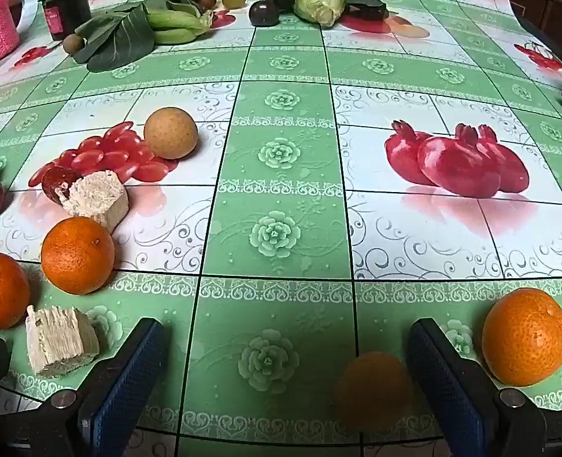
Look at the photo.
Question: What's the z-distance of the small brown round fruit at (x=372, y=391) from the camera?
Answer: about 94 mm

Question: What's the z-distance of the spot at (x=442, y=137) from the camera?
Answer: about 187 mm

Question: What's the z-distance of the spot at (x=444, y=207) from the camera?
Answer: about 155 mm

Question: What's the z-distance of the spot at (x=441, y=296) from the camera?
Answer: about 128 mm

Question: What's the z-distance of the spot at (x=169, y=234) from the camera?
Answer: about 147 mm

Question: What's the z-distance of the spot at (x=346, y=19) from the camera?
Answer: about 305 mm

